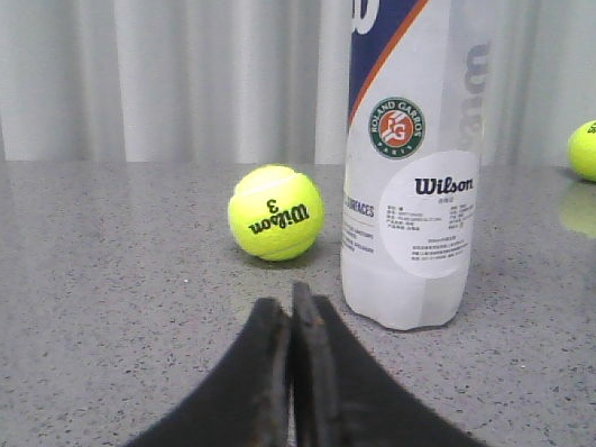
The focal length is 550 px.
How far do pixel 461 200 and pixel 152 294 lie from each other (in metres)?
0.198

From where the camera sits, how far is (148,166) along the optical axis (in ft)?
2.134

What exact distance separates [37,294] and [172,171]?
0.303m

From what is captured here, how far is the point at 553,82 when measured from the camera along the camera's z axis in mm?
664

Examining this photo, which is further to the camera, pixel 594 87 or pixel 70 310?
pixel 594 87

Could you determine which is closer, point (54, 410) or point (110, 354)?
point (54, 410)

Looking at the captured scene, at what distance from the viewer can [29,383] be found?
0.881ft

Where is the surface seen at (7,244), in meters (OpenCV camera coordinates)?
(-0.225, 0.016, 0.427)

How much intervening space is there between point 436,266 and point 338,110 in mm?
386

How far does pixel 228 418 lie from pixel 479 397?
0.221m

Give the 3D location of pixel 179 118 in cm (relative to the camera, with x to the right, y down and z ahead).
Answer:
(-14.7, -12.9, 67.4)

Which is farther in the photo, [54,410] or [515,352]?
[515,352]

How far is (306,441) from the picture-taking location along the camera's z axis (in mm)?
99

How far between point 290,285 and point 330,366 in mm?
280

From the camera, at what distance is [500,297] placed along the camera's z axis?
14.09 inches

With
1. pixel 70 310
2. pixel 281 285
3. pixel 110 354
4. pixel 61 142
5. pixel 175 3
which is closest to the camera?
pixel 110 354

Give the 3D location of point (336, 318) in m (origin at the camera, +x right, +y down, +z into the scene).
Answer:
(0.007, 0.019, 0.109)

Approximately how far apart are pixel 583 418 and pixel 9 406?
0.257 metres

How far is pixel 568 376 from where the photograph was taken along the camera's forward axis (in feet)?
0.917

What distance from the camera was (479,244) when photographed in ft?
1.441

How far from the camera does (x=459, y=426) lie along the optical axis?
0.803ft

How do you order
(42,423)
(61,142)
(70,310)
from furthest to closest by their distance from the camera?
(61,142) > (70,310) > (42,423)

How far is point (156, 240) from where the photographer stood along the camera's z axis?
0.435 metres
